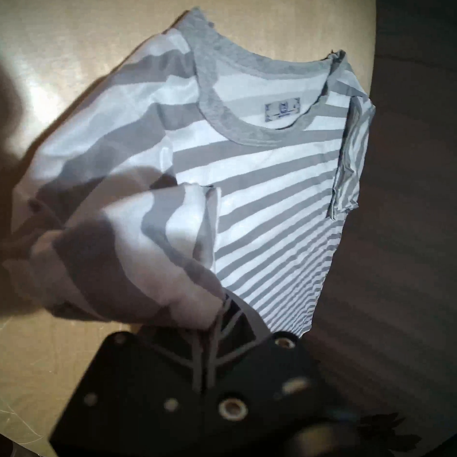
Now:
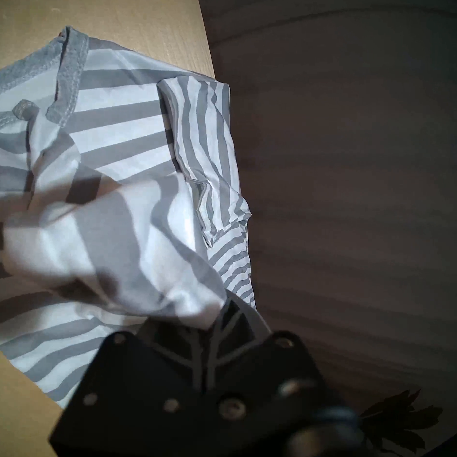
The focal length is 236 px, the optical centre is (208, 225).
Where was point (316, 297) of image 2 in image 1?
[345, 303]
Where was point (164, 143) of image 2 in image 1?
[340, 137]
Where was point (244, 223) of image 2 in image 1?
[348, 212]
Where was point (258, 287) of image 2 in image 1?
hidden
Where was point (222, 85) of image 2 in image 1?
[374, 106]
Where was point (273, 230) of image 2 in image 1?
hidden
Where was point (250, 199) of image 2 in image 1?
hidden
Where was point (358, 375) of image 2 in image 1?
[356, 387]
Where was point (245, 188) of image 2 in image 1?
hidden
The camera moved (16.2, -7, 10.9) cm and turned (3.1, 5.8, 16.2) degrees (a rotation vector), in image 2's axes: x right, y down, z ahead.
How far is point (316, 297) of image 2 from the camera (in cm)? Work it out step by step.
Match in image 1: (345, 303)
Lens distortion: too large to triangulate
Depth ≈ 105.8 cm
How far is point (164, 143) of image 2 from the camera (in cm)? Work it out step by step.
Match in image 1: (340, 137)
Lens distortion: too large to triangulate
Depth ≈ 23.6 cm
